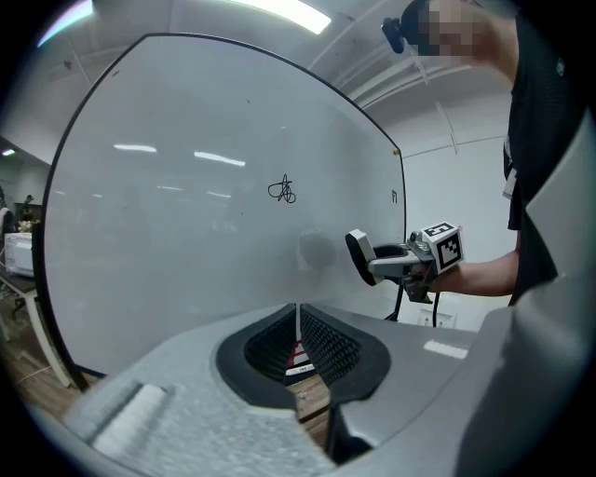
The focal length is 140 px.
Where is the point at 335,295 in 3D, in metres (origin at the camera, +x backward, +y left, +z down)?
(-0.385, -0.108, 0.171)

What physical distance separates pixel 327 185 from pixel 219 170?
0.267 metres

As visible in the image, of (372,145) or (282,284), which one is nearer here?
(282,284)

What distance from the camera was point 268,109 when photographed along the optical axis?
27.7cm

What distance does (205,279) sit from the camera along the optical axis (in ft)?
0.726

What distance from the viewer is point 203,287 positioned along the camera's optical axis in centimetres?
21.8

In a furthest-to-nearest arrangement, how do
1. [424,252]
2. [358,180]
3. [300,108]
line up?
[358,180] > [300,108] > [424,252]

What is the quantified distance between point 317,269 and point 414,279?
0.720 ft

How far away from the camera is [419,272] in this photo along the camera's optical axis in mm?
210

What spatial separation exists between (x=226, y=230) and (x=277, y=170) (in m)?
0.171

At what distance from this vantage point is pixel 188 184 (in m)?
0.205

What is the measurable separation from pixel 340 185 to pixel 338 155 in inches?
4.12

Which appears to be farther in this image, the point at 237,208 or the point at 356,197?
the point at 356,197

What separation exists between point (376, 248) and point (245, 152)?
0.356m

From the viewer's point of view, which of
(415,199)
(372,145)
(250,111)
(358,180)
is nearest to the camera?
(250,111)

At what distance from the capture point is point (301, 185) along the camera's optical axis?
1.066ft

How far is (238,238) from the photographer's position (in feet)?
0.833

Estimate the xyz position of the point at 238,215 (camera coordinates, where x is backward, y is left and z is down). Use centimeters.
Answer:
(-25.4, 11.4, -4.1)

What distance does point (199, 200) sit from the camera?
0.217 meters

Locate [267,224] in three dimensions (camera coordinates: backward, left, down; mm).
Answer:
(-284, 63, -25)

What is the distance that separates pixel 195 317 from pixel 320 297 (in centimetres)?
29.4

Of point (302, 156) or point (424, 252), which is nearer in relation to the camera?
point (424, 252)

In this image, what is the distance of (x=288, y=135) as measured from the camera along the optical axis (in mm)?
306
